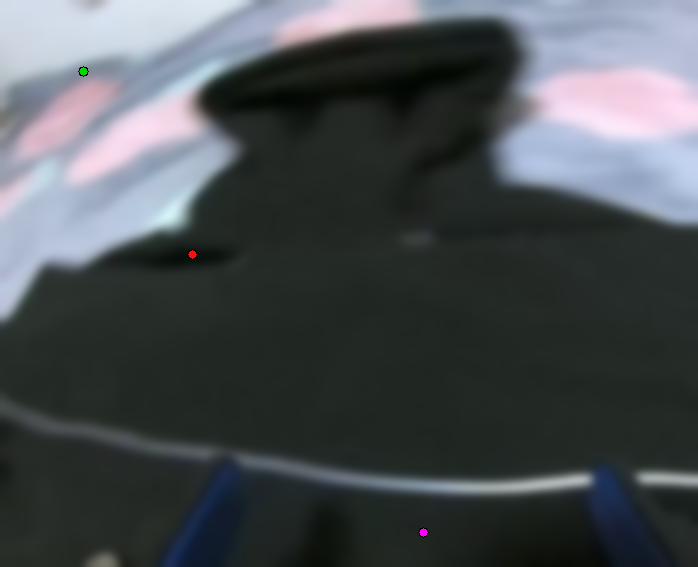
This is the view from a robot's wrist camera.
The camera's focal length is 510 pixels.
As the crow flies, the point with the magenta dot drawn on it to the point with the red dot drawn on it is 9.8 inches.
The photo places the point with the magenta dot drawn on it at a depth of 5.9 inches.
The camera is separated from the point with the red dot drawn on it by 13.2 inches.
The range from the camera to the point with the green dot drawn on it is 36.7 inches.
